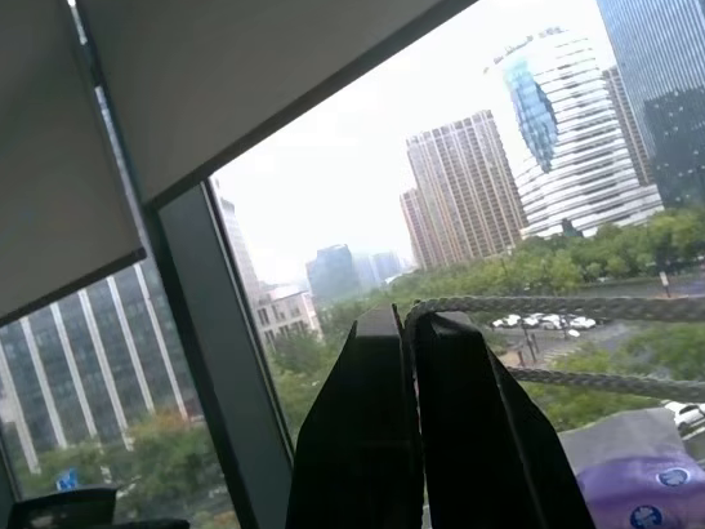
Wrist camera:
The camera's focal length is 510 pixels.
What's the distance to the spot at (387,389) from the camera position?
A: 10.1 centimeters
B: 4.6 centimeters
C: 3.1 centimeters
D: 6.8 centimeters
D
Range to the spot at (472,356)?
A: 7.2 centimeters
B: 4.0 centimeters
A
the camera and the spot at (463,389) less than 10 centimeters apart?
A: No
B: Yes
B
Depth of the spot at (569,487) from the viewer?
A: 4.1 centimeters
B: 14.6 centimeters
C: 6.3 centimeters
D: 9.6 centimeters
C
